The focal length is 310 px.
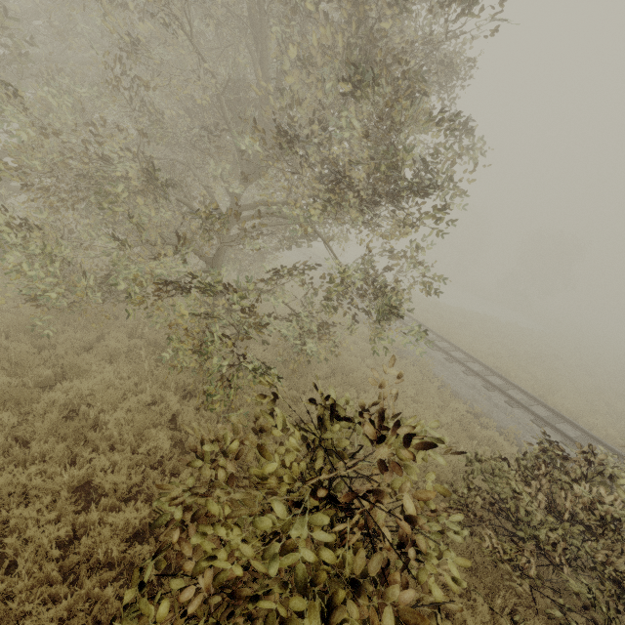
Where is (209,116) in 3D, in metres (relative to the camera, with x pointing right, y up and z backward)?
(-2.66, 5.06, -8.08)

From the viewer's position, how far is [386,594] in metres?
1.86

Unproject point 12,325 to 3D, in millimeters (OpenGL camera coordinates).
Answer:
(-7323, -322, -7621)

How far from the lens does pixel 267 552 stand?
6.53 feet

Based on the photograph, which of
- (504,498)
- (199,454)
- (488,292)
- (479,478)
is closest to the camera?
(199,454)

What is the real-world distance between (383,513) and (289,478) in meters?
0.75

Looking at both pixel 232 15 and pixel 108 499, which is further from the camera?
pixel 232 15

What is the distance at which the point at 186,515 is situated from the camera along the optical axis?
2805mm

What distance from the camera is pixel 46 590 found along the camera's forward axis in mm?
3742

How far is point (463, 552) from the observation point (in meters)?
5.68

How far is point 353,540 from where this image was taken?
2.53 meters

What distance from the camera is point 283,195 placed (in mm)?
4867

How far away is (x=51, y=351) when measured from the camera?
7.06 meters

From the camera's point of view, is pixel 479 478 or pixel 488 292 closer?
pixel 479 478

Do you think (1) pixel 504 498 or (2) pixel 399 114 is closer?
(2) pixel 399 114

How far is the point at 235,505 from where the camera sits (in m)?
2.78

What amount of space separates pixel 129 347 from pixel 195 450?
597cm

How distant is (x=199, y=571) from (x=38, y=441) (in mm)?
4963

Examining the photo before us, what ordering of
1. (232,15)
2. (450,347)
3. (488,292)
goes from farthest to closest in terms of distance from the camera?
(488,292) → (450,347) → (232,15)

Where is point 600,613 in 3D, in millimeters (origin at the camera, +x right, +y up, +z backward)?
(4159, -4357, -4520)

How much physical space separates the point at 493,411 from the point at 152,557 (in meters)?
11.8
